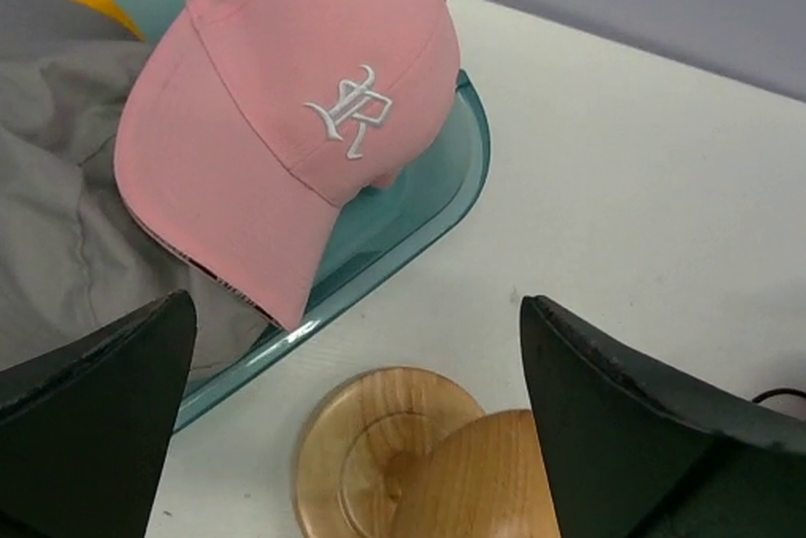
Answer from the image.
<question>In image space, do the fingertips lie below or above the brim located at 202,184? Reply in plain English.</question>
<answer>The fingertips appear below the brim located at 202,184 in the picture.</answer>
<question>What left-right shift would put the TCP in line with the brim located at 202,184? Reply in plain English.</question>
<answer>About 8.2 centimetres to the left.</answer>
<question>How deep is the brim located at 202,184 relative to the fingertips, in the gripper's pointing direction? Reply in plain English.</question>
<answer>Still 12.4 centimetres.</answer>
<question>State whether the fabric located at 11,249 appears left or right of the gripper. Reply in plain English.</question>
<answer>Looks like left.</answer>
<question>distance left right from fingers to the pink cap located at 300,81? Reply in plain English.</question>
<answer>3.9 centimetres to the left.</answer>
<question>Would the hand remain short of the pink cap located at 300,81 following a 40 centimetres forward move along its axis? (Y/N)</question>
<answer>N</answer>
